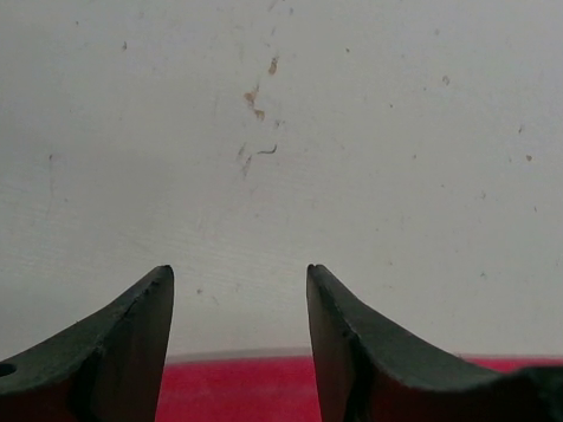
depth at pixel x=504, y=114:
16.7 in
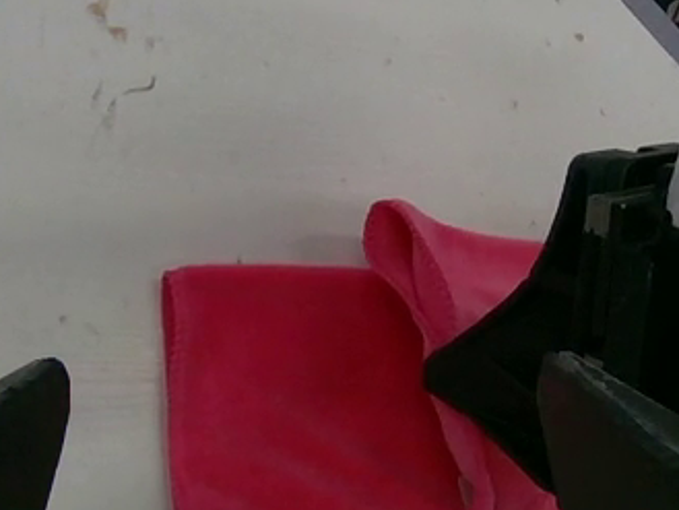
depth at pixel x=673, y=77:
19.0 in
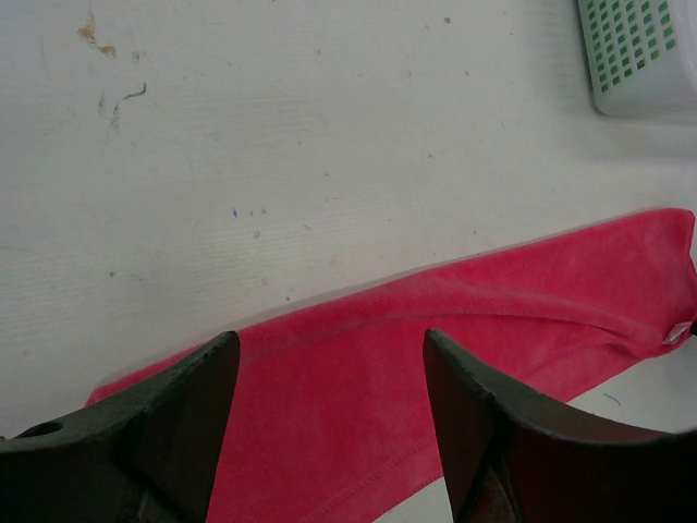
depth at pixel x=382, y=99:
12.6 in
